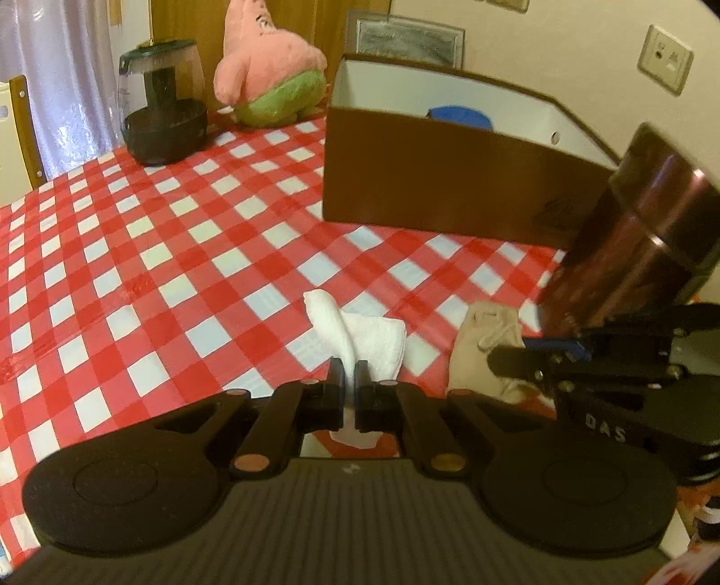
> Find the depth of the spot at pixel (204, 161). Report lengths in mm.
380 millimeters
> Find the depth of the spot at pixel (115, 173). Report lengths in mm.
357 millimeters
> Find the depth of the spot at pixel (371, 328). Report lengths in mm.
175 millimeters
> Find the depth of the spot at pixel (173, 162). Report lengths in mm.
375 millimeters
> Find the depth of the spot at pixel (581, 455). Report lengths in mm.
53 millimeters
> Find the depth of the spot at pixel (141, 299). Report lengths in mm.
242 millimeters
